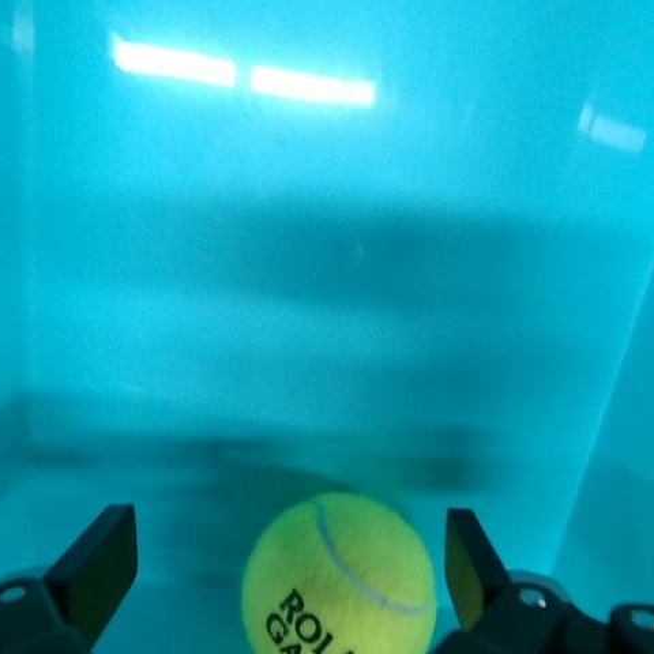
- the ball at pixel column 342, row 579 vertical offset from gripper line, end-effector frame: down: 23 millimeters
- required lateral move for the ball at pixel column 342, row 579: right
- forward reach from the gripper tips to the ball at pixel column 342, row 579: 6 millimeters
